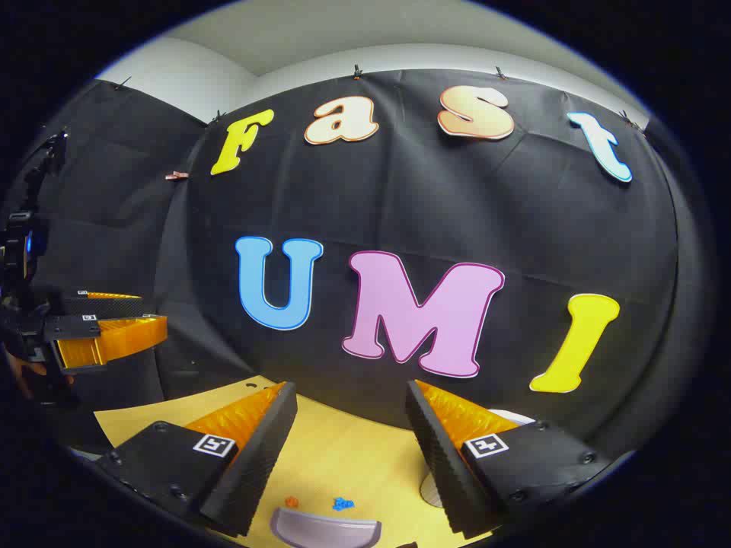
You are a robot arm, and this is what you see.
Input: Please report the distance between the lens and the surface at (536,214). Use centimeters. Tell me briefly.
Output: Measured from the camera, the surface at (536,214) is 41.5 centimeters away.
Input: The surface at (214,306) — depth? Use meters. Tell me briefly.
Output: From the lens, the surface at (214,306) is about 0.832 meters away.
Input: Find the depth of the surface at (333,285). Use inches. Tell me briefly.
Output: The surface at (333,285) appears at a camera distance of 24.7 inches.
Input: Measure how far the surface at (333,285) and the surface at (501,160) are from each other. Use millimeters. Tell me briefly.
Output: Taking depth into account, the surface at (333,285) and the surface at (501,160) are 546 millimeters apart.
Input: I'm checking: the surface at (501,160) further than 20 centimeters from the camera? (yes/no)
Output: yes
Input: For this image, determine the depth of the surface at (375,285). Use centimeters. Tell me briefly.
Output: In camera coordinates, the surface at (375,285) has a depth of 57.9 centimeters.
